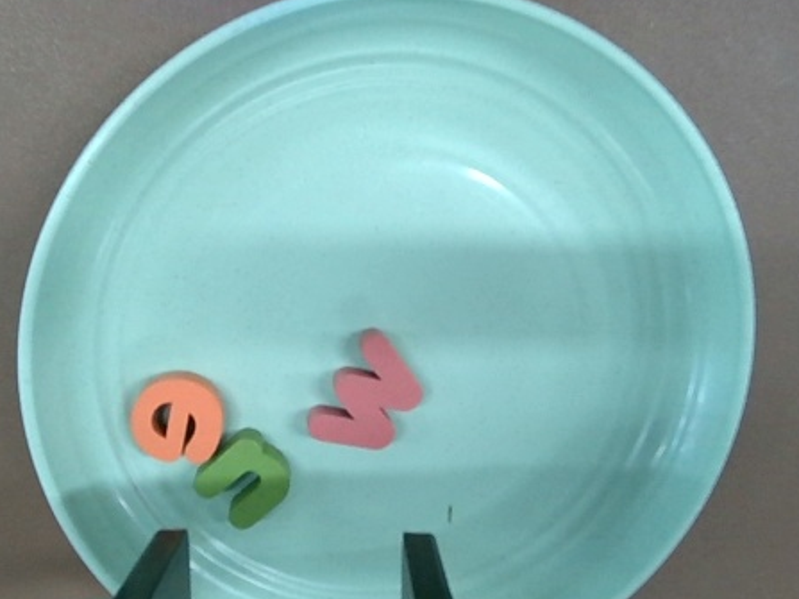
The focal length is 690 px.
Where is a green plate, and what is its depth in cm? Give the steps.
Location: (483, 158)
Opposite edges: (29, 445), (740, 224)
Size in pixels = sqrt((740 - 29)^2 + (445 - 224)^2) = 745 px
True size: about 19.5 cm
Distance = focal length * true size / size in pixels = 690 * 19.5 / 745 = 18.1 cm
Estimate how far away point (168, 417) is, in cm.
19.8
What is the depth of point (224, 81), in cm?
17.2
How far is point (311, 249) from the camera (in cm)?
19.5
